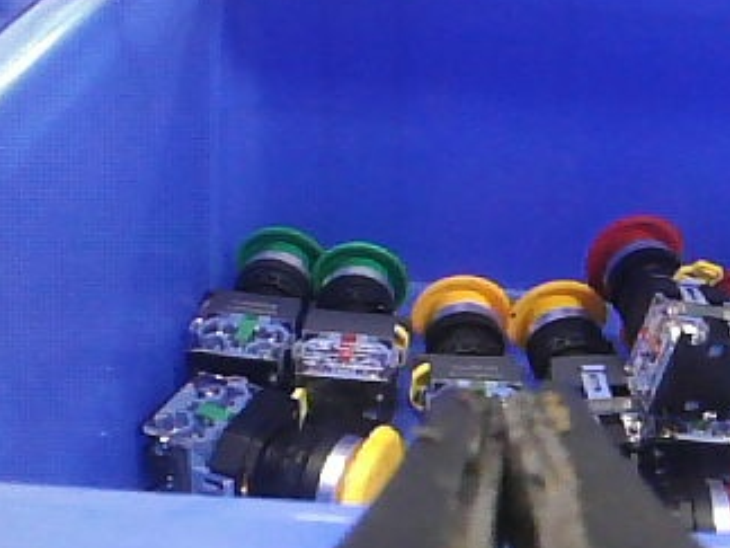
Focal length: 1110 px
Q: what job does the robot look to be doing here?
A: It looks to be picking push-button switches out of a bin.
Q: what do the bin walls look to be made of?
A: Blue plastic, by the look of it
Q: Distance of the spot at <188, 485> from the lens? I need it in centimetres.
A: 36.2 cm.
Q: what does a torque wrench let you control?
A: How tightly a fastener is turned
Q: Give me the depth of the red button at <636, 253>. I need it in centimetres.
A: 40.4 cm.
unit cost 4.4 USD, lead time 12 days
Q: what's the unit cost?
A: 4.4 USD
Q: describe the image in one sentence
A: A dark gripper reaches into a blue bin holding several mushroom-style push-button switches with green, yellow and red caps.
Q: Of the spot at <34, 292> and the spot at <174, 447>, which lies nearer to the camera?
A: The spot at <34, 292>.
